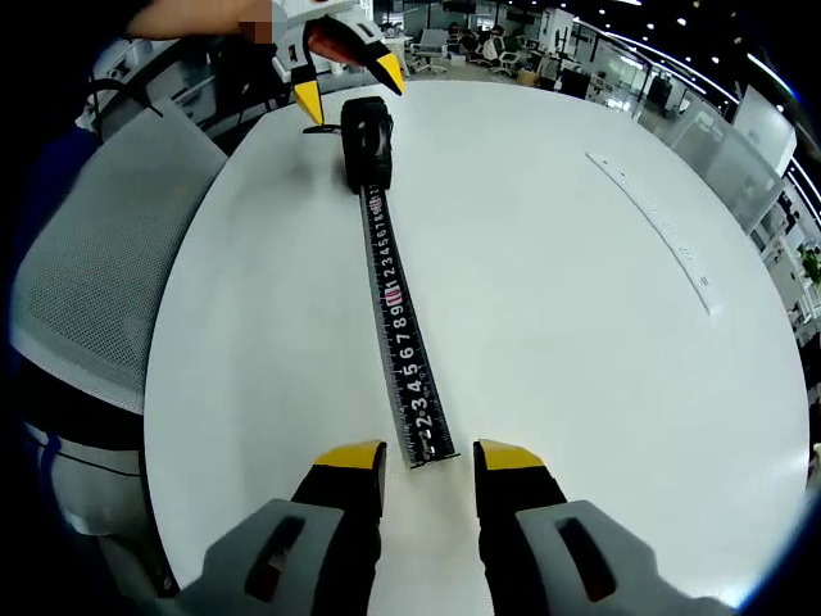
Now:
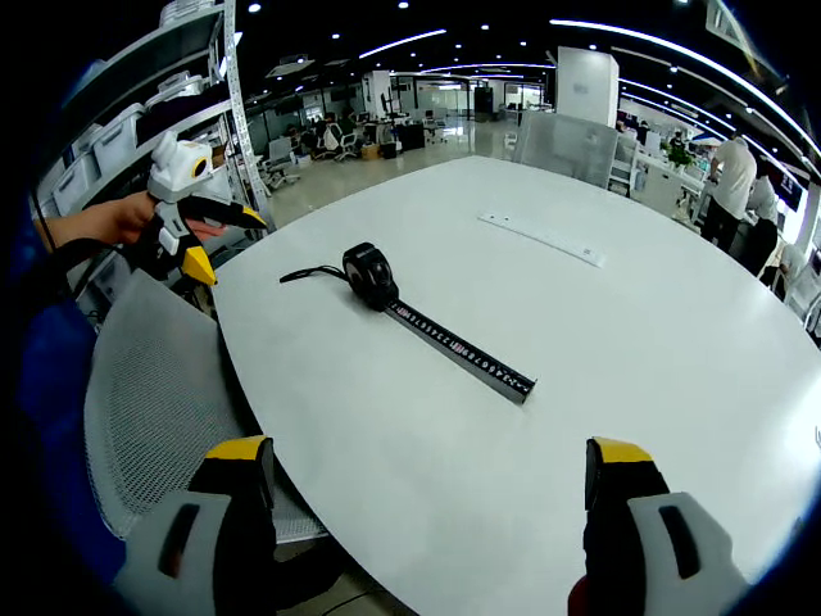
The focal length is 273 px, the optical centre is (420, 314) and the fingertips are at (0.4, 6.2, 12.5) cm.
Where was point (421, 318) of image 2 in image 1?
[386, 222]
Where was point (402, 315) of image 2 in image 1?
[371, 207]
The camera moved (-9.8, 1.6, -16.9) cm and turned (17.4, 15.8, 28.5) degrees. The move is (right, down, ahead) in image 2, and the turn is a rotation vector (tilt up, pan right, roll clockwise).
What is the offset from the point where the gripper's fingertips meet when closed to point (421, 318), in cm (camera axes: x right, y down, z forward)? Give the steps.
Same point in image 1: (386, 222)
Lens distortion: small
With the camera's turn undone = (386, 222) rotated by (-17.4, -15.8, -28.5) degrees = (288, 349)
Parallax in x = 288 - 421 = -133 px
Pixels from centre = 288 - 420 = -132 px
Depth = (focal length * move right - pixels from centre * move ahead) / parallax = (273 * (-9.8) - (-132) * (-16.9)) / (-133) = (-2675.4 - 2230.8) / (-133) = -4906.2 / (-133) = 36.9 cm
Right of the camera = (x - centre x) * depth / focal length = (421 - 420) * 36.9 / 273 = 0.1 cm
Down from the camera = (y - centre y) * depth / focal length = (318 - 314) * 36.9 / 273 = 0.5 cm
Offset = (right, down, depth) - fingertips = (0.1, 0.5, 36.9) - (0.4, 6.2, 12.5) = (-0.3, -5.7, 24.4) cm
Between the fingers? no
